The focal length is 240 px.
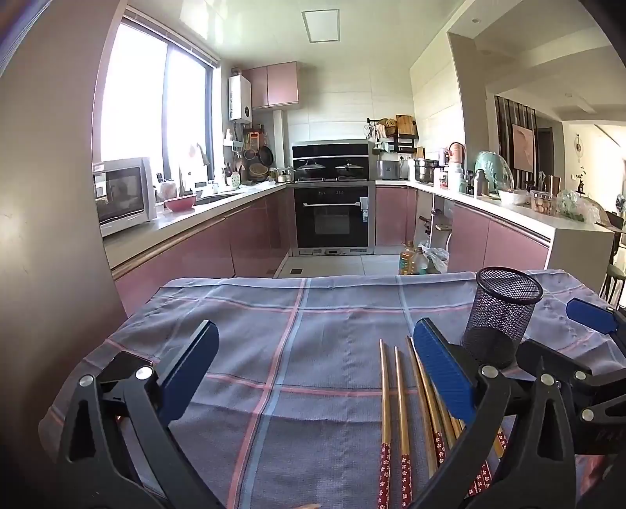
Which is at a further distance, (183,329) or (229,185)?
(229,185)

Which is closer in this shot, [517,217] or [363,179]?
[517,217]

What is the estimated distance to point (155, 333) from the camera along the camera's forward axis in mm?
278

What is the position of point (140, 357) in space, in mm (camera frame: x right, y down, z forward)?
(-224, 134, 228)

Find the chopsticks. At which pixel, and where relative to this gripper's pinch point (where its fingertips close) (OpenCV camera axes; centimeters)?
[403, 415], offset (8.0, 11.1, 4.0)

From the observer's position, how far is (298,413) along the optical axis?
0.19 meters

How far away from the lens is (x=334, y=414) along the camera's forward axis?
0.18 metres

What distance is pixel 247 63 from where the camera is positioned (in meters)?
2.00

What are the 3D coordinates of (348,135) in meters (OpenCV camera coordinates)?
(0.400, -1.401, 2.598)

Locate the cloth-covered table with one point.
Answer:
(274, 313)

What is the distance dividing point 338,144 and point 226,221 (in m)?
1.92

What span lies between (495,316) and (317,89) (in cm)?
304.2

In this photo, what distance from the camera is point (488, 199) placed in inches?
39.25

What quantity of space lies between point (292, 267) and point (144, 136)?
1733mm

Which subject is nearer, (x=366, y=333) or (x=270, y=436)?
(x=270, y=436)

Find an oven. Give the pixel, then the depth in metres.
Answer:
[333,215], 2.413 metres

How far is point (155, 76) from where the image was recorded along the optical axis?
1077 mm

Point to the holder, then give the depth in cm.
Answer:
(501, 313), 18.4 cm

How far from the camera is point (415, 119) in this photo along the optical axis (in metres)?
2.44

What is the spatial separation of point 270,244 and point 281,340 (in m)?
1.65

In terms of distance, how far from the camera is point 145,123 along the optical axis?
1.13 metres
